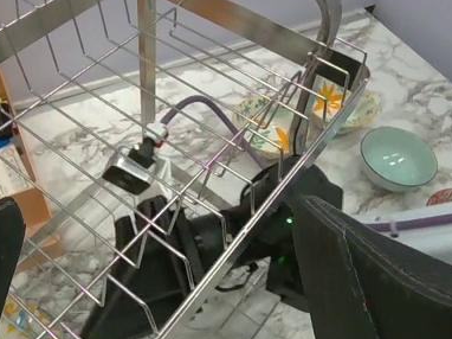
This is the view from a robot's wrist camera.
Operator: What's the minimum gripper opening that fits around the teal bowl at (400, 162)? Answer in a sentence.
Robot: The teal bowl at (400, 162) is roughly 10.9 cm across.
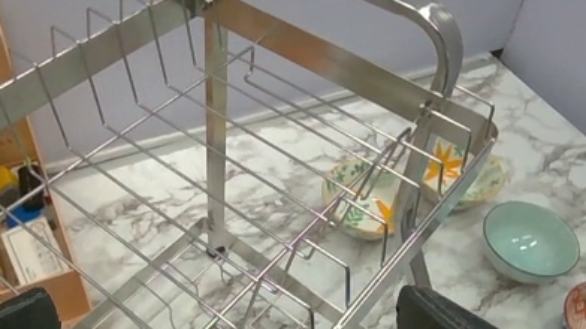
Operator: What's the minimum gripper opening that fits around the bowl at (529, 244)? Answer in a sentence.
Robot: The bowl at (529, 244) is roughly 10.9 cm across.
